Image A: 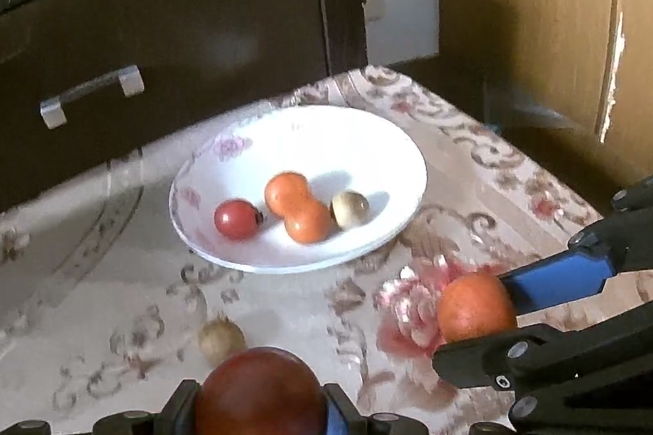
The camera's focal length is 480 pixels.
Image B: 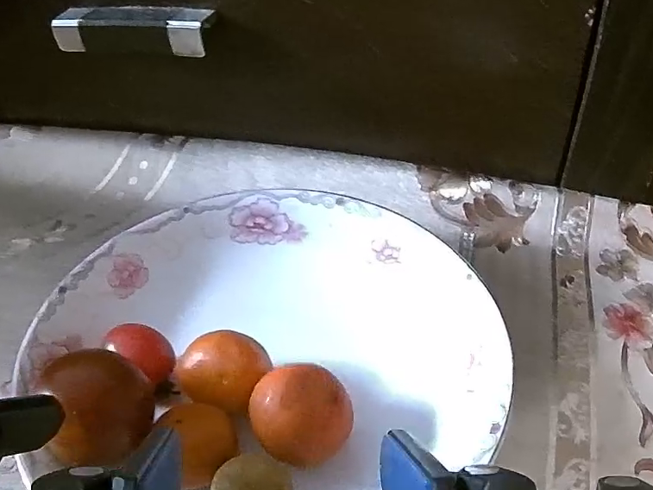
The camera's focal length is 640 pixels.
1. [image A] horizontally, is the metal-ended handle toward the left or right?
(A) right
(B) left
(B) left
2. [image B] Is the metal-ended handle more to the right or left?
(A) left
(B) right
(A) left
